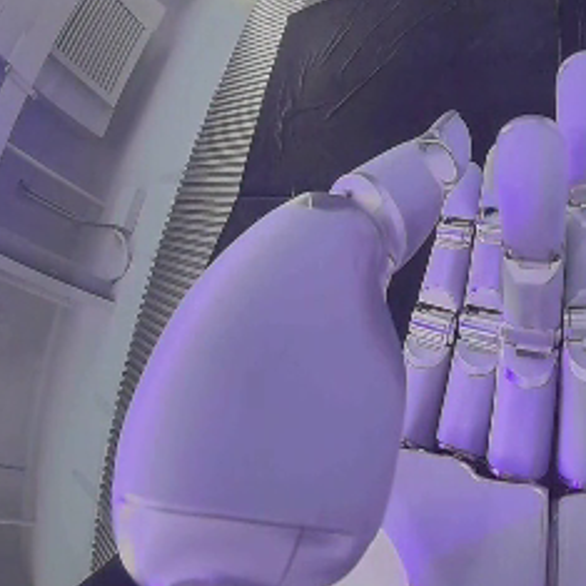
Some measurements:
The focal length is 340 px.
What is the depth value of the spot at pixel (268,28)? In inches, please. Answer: Its depth is about 55.6 inches.
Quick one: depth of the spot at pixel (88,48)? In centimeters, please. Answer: Close to 150.4 centimeters.
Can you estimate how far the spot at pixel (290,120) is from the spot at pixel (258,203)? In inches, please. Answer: About 10.5 inches, straight-line.
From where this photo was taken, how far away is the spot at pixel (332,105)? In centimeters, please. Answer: Close to 105.5 centimeters.
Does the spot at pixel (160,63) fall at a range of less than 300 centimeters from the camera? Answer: yes
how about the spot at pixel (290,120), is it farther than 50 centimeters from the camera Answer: yes
